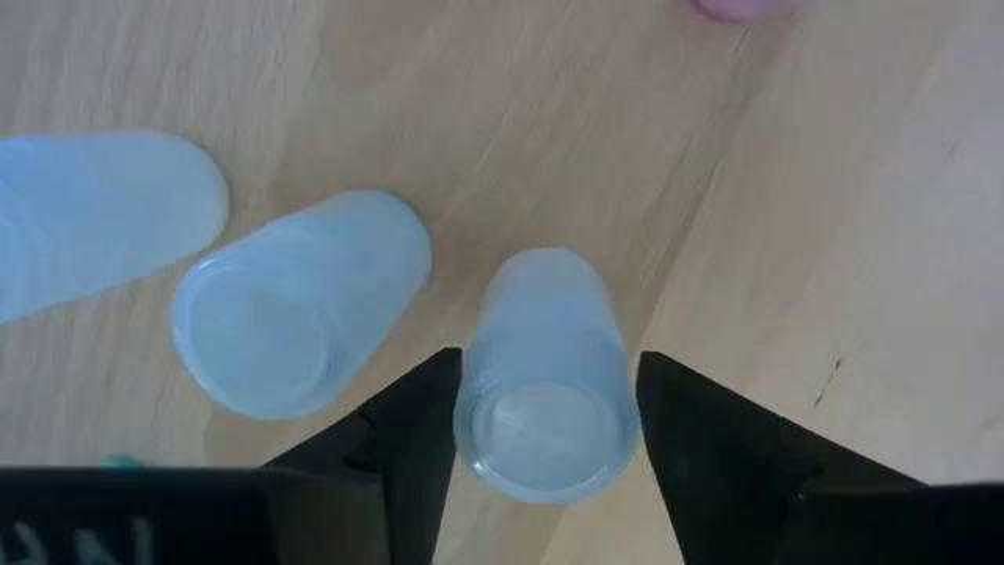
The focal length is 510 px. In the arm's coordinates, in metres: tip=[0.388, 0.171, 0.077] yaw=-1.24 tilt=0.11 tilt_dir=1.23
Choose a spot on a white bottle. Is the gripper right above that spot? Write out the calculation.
White bottle: at (540, 377)
Where the gripper would land: (553, 375)
Gap right in the image ≈ -0.002 m
Gap up in the image ≈ 0.013 m
Image right, in the arm's axes = (cos(yaw), sin(yaw)) = (cos(-1.24), sin(-1.24)) = (0.325, -0.946)
Image up, in the arm's axes = (-sin(yaw), cos(yaw)) = (0.946, 0.325)
Move = gap right × image right + gap up × image up = -0.002 × (0.325, -0.946) + 0.013 × (0.946, 0.325) = (0.012, 0.006) m
Target = tip + move = (0.388, 0.171) + (0.012, 0.006) = (0.400, 0.177) m
Distance to move = √(0.012² + 0.006²) = 0.013 m
Lined up (within 0.02 m)? 0.013 < 0.02, so yes
